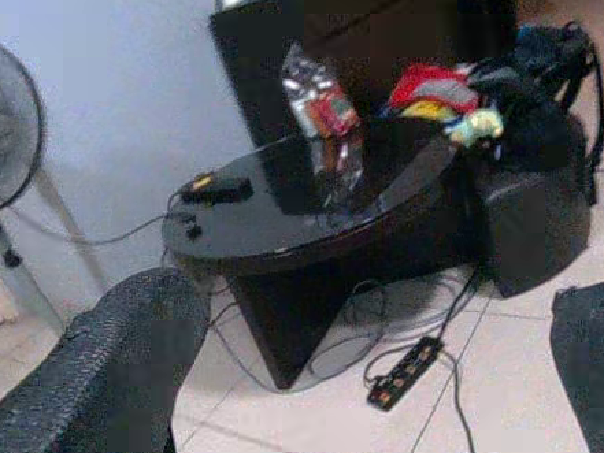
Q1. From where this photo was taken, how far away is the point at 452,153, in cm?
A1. It's roughly 115.6 cm from the lens.

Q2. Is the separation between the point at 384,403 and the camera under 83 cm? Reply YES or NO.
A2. NO

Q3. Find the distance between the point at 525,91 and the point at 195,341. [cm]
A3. Just about 116.6 cm.

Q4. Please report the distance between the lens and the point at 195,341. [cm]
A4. Around 9.9 cm.

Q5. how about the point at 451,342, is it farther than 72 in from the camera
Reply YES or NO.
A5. NO

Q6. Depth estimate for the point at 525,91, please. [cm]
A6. 112.3 cm or so.

